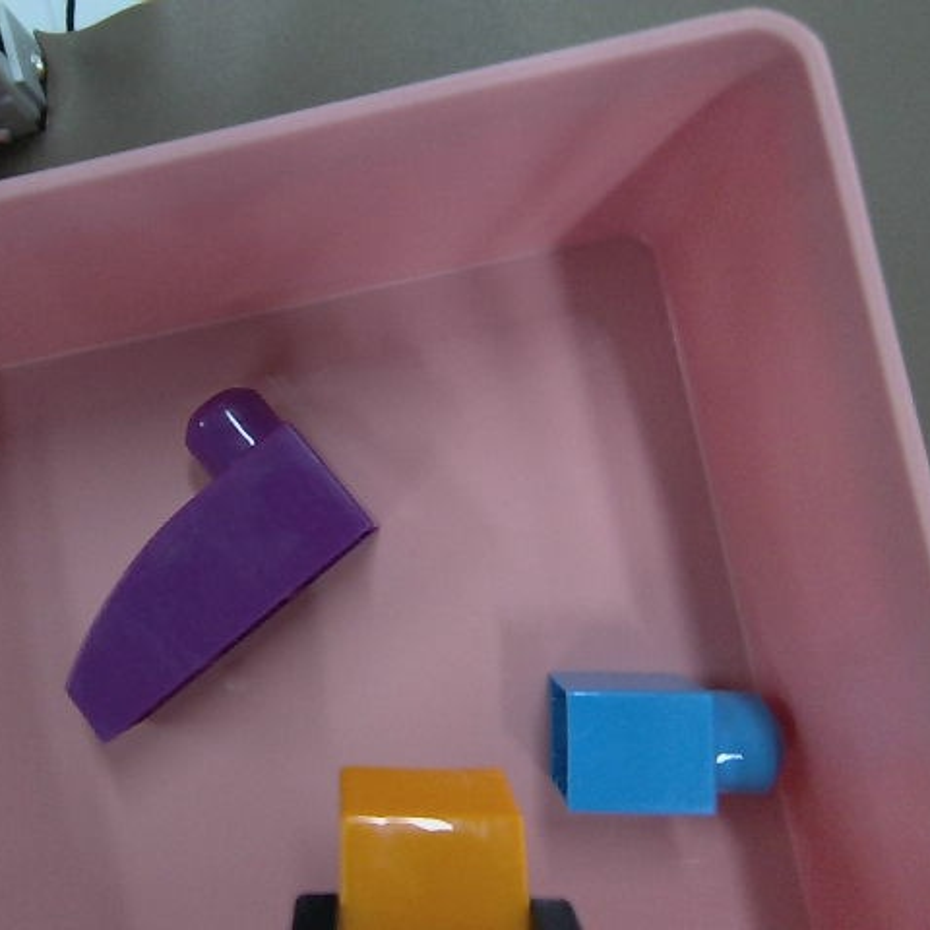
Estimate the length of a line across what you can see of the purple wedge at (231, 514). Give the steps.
Actual size ≈ 8.1 cm
Edge pixels: (88, 632), (313, 448)
Size in the image = √((313 - 88)² + (632 - 448)²) = 291 px
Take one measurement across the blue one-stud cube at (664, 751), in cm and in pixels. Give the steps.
Actual size ≈ 3.5 cm
Edge pixels: (664, 677), (664, 814)
Size in the image = 814 - 677 = 137 px
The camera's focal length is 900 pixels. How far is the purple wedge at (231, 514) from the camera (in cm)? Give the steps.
Depth = focal length × actual size / size in the image = 900 × 8.1 / 291 = 25.1 cm
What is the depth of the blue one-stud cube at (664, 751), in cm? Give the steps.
Depth = focal length × actual size / size in the image = 900 × 3.5 / 137 = 23.0 cm
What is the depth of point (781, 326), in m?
0.207
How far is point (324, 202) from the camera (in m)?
0.217
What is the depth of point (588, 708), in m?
0.236
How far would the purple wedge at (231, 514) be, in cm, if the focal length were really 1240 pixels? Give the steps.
Depth = focal length × actual size / size in the image = 1240 × 8.1 / 291 = 34.5 cm
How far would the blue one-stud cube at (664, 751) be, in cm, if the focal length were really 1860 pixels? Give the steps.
Depth = focal length × actual size / size in the image = 1860 × 3.5 / 137 = 47.5 cm
